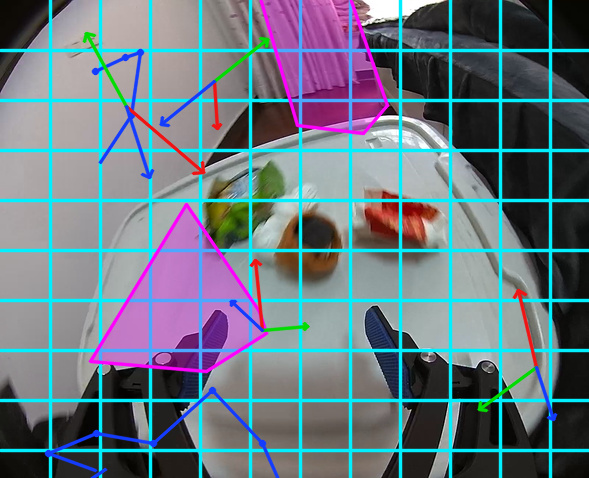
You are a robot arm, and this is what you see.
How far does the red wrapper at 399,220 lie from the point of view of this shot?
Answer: 15.6 centimeters
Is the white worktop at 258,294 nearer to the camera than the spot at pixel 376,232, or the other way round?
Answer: The spot at pixel 376,232
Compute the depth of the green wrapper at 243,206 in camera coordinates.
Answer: 22.2 centimeters
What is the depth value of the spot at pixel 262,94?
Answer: 150.8 centimeters
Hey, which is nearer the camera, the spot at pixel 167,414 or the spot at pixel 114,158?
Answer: The spot at pixel 167,414
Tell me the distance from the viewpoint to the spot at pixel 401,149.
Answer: 25.1 centimeters
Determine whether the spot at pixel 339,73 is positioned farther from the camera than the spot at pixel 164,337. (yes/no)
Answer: Yes
